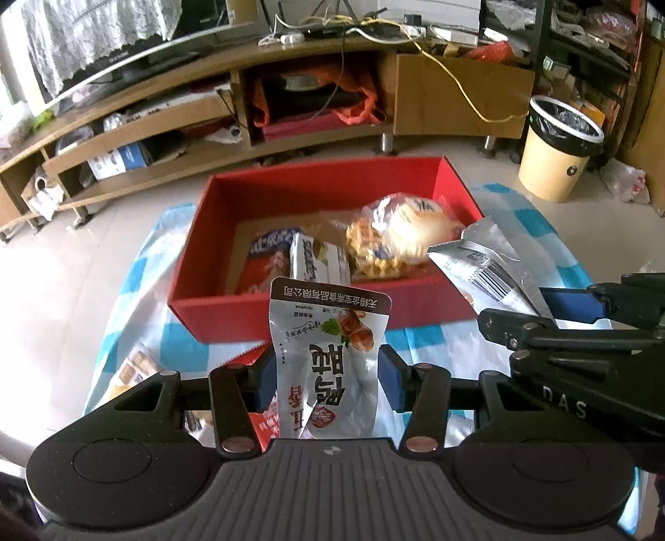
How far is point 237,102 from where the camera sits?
2.187ft

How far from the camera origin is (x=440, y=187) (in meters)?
0.348

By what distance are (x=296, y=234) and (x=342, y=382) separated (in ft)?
0.595

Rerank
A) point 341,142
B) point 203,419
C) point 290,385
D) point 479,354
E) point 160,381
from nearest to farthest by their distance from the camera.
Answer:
1. point 160,381
2. point 290,385
3. point 203,419
4. point 479,354
5. point 341,142

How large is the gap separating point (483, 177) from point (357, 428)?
94.6 centimetres

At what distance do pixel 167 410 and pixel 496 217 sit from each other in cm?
40.2

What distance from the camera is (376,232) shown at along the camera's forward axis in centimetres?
30.5

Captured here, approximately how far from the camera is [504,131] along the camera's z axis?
74.8 cm

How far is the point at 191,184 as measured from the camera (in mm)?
908

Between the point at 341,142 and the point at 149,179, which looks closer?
the point at 149,179

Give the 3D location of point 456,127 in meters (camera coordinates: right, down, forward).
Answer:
(0.348, -0.430, 0.748)

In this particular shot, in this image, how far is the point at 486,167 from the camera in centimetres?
89.7

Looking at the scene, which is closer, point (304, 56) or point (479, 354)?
point (479, 354)

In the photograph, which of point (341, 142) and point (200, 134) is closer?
point (200, 134)

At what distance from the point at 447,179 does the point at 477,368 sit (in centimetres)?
21.1

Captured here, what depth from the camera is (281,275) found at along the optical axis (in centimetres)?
27.9

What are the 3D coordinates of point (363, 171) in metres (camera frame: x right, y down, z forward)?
(0.036, -0.127, 0.344)

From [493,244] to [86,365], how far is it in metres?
0.819

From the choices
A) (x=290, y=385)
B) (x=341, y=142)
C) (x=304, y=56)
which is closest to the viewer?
(x=290, y=385)

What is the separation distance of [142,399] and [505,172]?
110.3 cm

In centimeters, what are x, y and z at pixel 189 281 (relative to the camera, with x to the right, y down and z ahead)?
(-12.6, 0.0, 25.4)

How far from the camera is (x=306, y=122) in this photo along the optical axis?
2.465ft

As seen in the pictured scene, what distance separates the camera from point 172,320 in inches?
11.38
